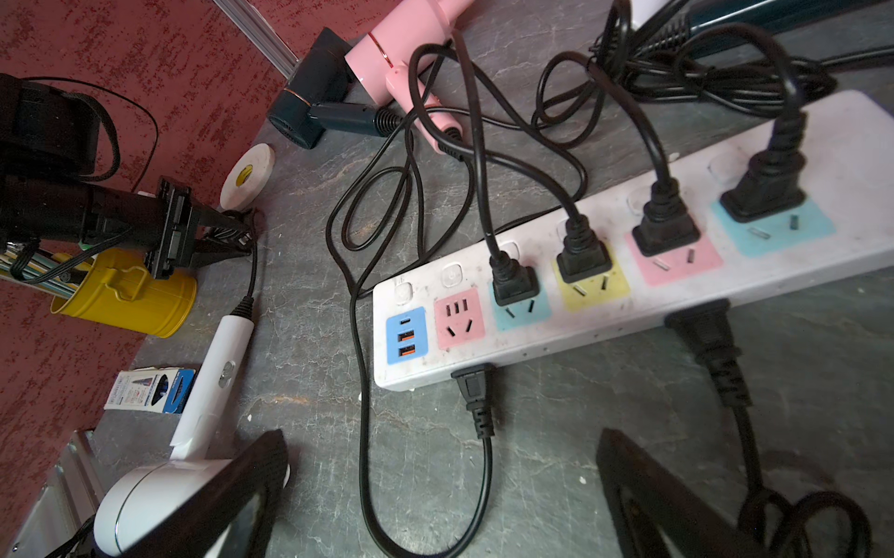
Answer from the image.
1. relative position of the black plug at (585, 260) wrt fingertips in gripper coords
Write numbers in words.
right by eight centimetres, then up by two centimetres, then forward by nine centimetres
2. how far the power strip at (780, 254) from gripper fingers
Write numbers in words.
seventeen centimetres
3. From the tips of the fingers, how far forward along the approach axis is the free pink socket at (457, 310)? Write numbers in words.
twelve centimetres
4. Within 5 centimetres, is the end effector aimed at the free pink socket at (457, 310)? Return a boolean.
true
